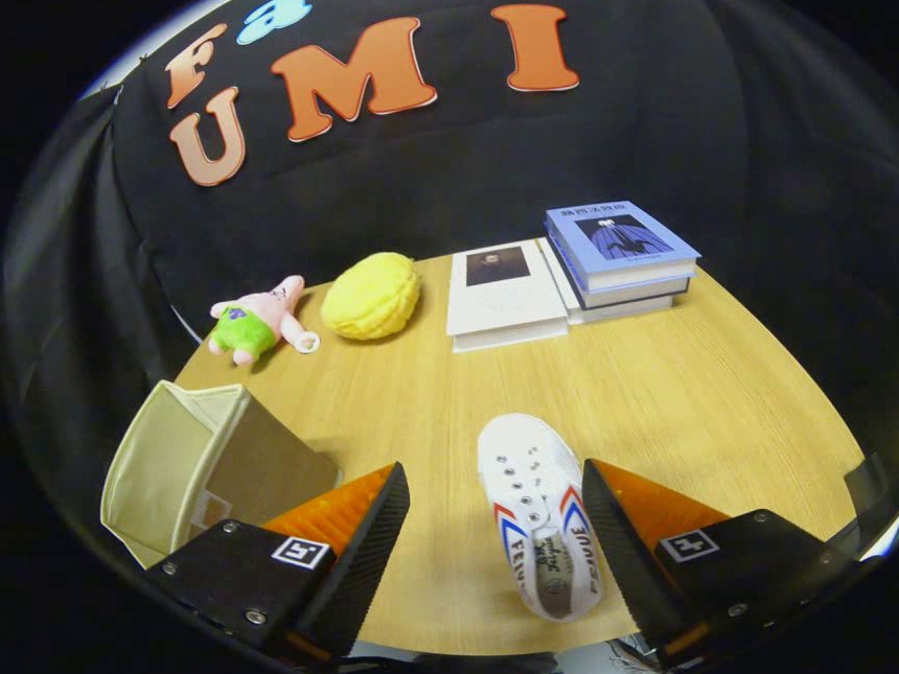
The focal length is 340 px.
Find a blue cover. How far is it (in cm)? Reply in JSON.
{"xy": [612, 236], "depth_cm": 44.7}
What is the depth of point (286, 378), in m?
0.480
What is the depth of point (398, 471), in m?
0.136
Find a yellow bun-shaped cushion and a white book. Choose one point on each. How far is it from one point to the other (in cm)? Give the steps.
Yellow bun-shaped cushion: pixel (370, 301), depth ≈ 46.0 cm
White book: pixel (505, 304), depth ≈ 46.5 cm
Gap across the image ≈ 18.9 cm
Depth gap = 46.5 - 46.0 = 0.5 cm
Distance = sqrt(gap across the image^2 + depth gap^2) = sqrt(18.9^2 + 0.5^2) = 18.9 cm
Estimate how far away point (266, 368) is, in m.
0.521
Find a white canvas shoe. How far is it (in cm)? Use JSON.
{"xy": [528, 461], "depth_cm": 25.6}
